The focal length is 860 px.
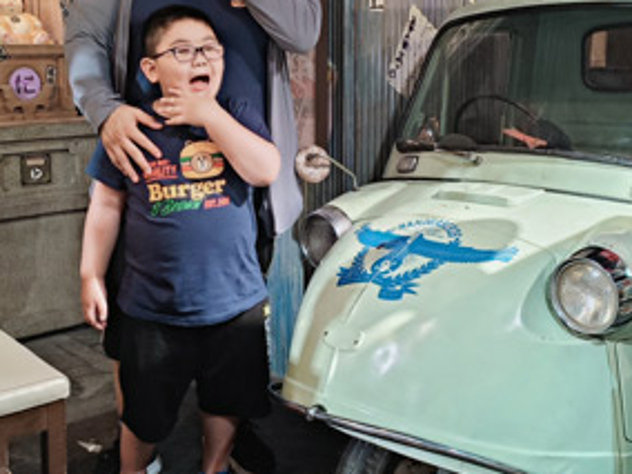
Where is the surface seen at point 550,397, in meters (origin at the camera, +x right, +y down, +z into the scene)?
(0.57, 0.39, 2.10)

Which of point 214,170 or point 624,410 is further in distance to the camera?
point 214,170

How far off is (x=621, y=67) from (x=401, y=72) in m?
1.12

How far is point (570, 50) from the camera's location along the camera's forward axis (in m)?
2.94

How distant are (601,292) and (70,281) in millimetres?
3417

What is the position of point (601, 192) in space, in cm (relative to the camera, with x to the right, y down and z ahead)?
(85, -13, 252)

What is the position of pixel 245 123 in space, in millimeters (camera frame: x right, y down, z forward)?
(-209, -341, 2555)

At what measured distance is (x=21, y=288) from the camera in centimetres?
462

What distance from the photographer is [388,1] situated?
3.57 meters

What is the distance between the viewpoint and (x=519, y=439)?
211 centimetres

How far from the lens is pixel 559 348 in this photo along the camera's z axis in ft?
6.90

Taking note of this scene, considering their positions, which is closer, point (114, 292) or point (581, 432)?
point (581, 432)

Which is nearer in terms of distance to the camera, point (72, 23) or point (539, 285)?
point (539, 285)

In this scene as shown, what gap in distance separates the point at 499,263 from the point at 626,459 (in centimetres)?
57

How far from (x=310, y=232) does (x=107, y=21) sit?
902mm

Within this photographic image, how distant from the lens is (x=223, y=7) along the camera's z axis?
249cm

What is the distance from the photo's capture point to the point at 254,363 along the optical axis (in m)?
2.75

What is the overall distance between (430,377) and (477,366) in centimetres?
12

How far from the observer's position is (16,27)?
4.45 metres

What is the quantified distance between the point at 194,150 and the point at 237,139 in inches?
5.5

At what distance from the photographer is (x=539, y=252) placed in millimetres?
2262
